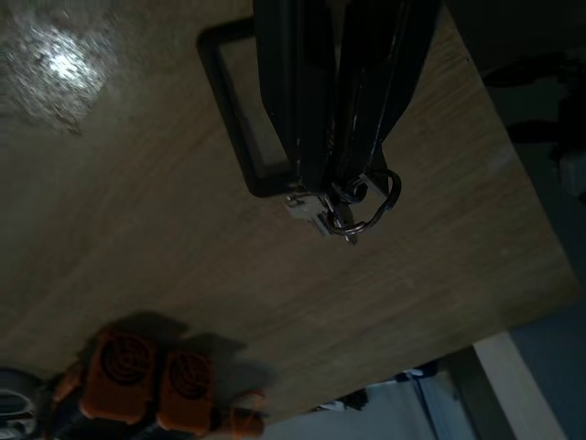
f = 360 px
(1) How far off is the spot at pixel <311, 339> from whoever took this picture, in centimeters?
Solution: 43.3 cm
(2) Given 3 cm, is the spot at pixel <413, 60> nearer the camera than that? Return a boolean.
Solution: false
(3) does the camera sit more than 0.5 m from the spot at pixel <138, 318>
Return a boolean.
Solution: false
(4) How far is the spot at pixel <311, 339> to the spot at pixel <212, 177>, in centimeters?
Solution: 27.0 cm
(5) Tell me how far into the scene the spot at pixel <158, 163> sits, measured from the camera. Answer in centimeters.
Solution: 22.4 cm
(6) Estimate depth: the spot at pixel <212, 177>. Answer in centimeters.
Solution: 23.6 cm
